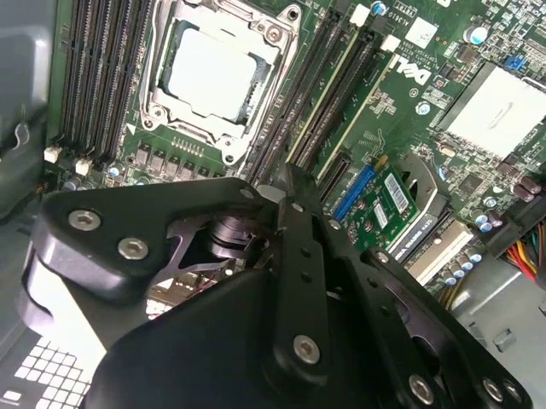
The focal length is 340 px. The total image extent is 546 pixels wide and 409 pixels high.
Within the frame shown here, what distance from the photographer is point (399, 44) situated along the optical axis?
18.5cm

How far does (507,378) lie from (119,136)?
23.0cm

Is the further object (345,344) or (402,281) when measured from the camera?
(402,281)

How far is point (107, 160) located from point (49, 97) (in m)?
0.051

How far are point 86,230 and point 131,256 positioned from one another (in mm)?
11

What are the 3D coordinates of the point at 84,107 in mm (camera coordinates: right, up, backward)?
(-118, 59, -210)

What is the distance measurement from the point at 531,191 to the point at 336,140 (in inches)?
5.37

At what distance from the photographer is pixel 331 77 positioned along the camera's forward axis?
0.623 ft

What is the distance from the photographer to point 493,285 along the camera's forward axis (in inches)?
9.66

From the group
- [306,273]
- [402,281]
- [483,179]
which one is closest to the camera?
[306,273]

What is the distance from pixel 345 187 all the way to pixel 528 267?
0.126m

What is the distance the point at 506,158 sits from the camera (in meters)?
0.214

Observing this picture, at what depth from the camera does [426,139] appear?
8.38 inches

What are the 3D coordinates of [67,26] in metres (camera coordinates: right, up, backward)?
(-0.114, 0.098, -0.187)

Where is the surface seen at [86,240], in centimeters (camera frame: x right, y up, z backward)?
(-3.8, -0.8, -6.9)

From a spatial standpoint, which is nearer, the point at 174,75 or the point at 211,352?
the point at 211,352

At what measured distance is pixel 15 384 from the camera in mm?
177

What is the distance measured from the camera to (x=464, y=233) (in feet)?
0.761

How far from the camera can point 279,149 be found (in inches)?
8.69

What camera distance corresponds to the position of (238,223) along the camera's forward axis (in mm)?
113

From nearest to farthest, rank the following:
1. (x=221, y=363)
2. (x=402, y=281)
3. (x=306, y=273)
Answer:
(x=221, y=363) → (x=306, y=273) → (x=402, y=281)

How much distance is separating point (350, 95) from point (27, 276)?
0.174 metres

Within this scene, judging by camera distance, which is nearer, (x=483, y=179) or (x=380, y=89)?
(x=380, y=89)
